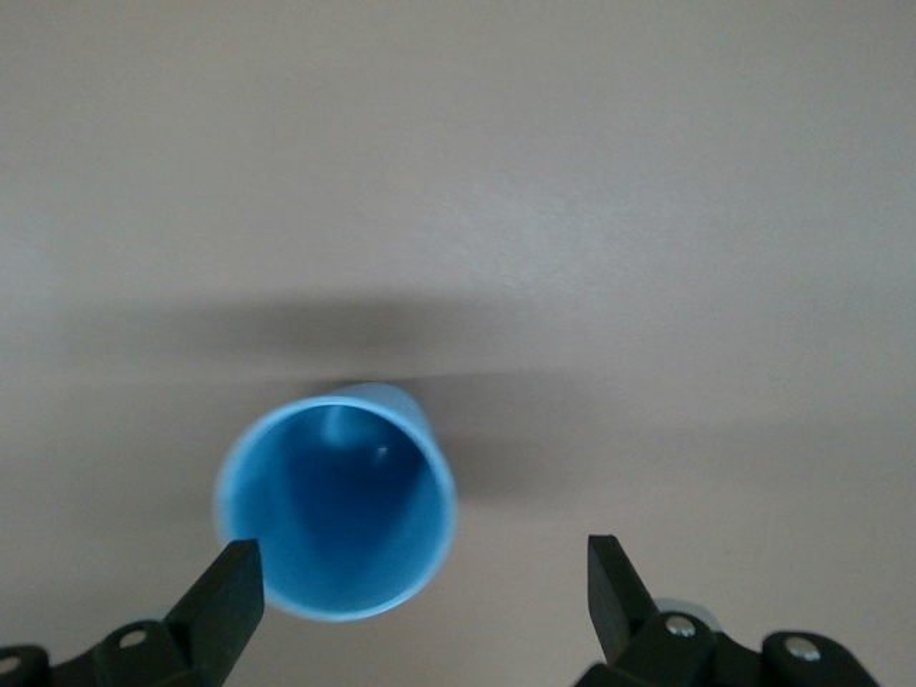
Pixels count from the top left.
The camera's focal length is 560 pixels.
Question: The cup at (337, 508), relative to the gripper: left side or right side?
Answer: Left.

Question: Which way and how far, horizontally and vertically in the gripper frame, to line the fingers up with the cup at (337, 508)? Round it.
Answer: 5 cm to the left, 3 cm down.

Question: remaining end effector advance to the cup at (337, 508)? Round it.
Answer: 10 cm.

